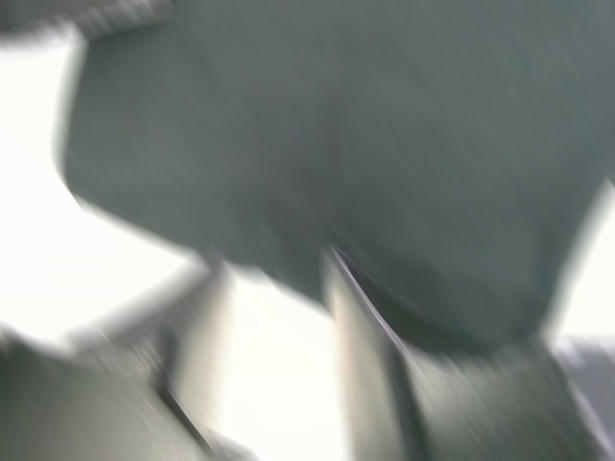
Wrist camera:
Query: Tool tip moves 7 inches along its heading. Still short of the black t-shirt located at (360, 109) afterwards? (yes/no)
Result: no
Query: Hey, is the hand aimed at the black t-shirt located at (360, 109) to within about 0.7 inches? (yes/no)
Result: no
